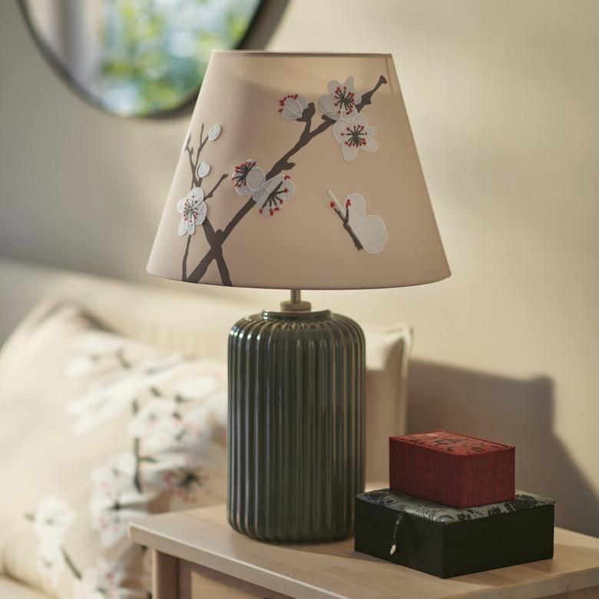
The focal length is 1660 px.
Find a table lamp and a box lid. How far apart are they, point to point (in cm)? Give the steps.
Table lamp: at (293, 232), depth ≈ 150.5 cm
Box lid: at (454, 517), depth ≈ 150.2 cm
Difference across the image ≈ 29.6 cm
Depth difference = 150.5 − 150.2 = 0.3 cm
Distance = √(difference across the image² + depth difference²) = √(29.6² + 0.3²) = 29.6 cm
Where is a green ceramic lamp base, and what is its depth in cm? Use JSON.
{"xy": [296, 425], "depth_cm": 159.0}
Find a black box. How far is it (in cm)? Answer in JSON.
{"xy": [453, 532], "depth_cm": 149.8}
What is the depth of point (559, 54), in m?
1.700
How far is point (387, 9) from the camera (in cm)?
188.5
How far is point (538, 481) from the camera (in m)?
1.772
